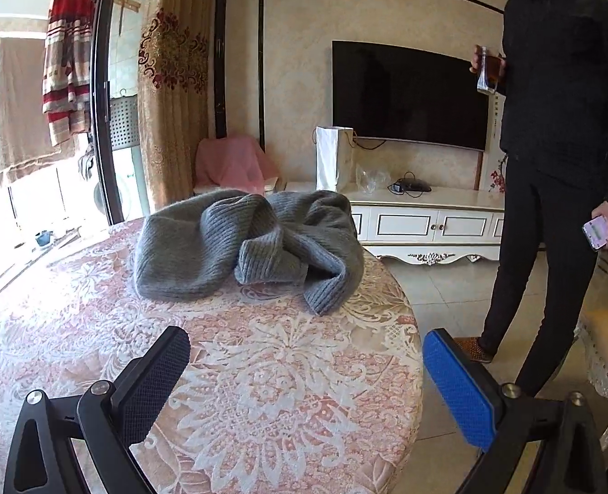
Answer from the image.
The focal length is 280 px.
Prompt: distance from camera to the spot at (x=323, y=231)?
Response: 1.3 feet

Prompt: is the television at (x=410, y=93) further away than 3 feet from cam
Response: yep

Prompt: Find the depth of the spot at (x=385, y=29).
Response: 5.0 feet

Prompt: Is the spot at (x=401, y=179) nearer to the camera than the spot at (x=121, y=246), or the other way round?
Response: the spot at (x=121, y=246)

Prompt: Depth check: is the spot at (x=352, y=431) in front of the spot at (x=487, y=351) from the camera's point of view?
Response: yep

Prompt: At what distance from the camera does the spot at (x=501, y=157) appear?
Response: 6.2 feet

Prompt: If you measured straight from the spot at (x=385, y=29) to the television at (x=410, y=93) with a ruler, what would you get?
Response: 1.8 feet

Prompt: Give the 3D distance separating the spot at (x=401, y=179) and the spot at (x=323, y=231).
Response: 5.7 feet

